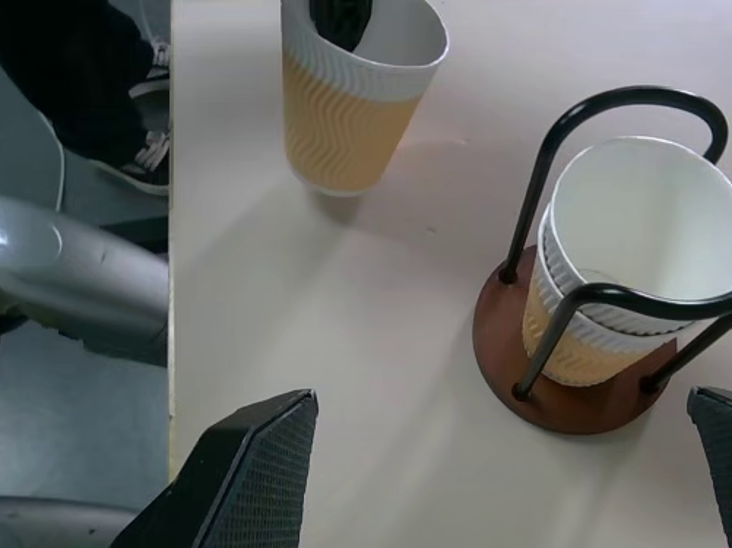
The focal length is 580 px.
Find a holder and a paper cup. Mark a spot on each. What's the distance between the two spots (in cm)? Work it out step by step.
Holder: pixel (548, 405), depth ≈ 28.3 cm
Paper cup: pixel (351, 103), depth ≈ 24.7 cm
Offset in the image plane ≈ 16.2 cm
Depth offset = 28.3 − 24.7 = 3.6 cm
Straight-line distance = √(offset in the image plane² + depth offset²) = √(16.2² + 3.6²) = 16.6 cm
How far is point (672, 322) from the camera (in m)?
0.194
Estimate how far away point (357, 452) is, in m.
0.279
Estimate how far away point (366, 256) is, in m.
0.317
